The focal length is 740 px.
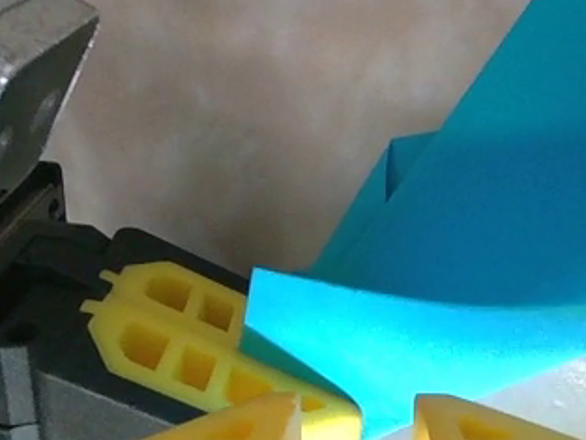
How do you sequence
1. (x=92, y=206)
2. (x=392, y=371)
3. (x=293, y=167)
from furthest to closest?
1. (x=92, y=206)
2. (x=293, y=167)
3. (x=392, y=371)

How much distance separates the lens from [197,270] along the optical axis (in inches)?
7.08

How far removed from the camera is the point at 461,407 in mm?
85

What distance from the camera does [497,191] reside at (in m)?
0.14

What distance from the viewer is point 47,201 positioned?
199 millimetres

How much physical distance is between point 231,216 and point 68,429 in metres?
0.07

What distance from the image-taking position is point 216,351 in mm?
162

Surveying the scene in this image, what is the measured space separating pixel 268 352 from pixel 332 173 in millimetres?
44

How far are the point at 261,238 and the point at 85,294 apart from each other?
0.05 metres

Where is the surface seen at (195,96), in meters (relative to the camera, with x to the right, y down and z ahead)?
(-0.027, -0.034, 0.204)

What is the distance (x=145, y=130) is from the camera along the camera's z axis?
0.22 metres

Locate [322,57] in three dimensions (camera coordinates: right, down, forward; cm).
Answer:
(0.7, -3.8, 17.1)

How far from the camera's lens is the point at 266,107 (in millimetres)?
186

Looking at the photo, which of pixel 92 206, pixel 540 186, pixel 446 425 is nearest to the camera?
pixel 446 425

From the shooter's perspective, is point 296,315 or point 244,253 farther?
point 244,253

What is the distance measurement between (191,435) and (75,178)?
0.18 metres

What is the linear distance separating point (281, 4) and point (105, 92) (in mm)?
79

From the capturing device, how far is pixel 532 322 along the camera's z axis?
12.8 cm

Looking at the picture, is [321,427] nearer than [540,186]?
No

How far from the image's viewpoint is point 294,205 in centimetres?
18.6

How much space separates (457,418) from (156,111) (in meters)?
0.15

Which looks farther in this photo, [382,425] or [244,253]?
[244,253]

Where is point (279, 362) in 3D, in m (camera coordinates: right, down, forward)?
(-0.003, 0.031, 0.164)
